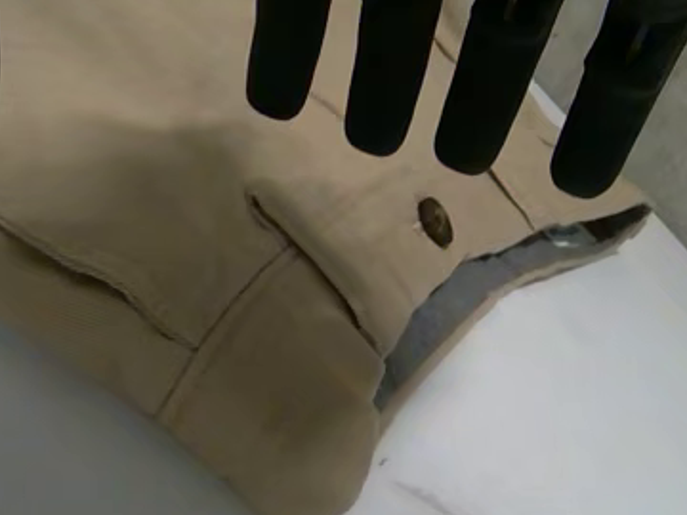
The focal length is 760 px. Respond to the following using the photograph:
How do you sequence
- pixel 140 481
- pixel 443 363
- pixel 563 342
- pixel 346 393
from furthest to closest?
pixel 563 342
pixel 443 363
pixel 346 393
pixel 140 481

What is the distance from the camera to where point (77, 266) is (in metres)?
0.156

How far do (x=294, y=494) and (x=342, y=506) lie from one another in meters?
0.012

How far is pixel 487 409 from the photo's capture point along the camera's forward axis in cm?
23.7

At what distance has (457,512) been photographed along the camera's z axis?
0.193 metres

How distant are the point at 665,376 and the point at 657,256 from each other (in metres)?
0.190

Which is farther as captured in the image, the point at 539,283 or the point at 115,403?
the point at 539,283

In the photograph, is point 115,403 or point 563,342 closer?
point 115,403

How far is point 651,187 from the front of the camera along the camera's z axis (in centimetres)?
64.8

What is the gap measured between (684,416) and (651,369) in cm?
2.6

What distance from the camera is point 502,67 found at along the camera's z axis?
144 mm

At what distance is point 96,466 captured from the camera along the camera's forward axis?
0.136 metres

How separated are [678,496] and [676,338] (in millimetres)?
159

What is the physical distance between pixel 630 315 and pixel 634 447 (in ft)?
0.393

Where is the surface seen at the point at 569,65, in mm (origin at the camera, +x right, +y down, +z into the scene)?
(194, -165, 684)

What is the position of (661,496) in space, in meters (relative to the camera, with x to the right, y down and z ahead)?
(0.115, 0.087, 0.275)

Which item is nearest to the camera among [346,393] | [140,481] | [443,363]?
[140,481]

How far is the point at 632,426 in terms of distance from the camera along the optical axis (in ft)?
0.988

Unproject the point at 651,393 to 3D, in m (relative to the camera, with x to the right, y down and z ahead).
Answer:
(0.136, 0.061, 0.341)

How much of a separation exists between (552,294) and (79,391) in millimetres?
245

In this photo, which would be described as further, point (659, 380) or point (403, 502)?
point (659, 380)

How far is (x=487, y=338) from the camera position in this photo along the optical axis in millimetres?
270

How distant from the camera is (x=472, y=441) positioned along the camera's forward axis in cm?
22.0
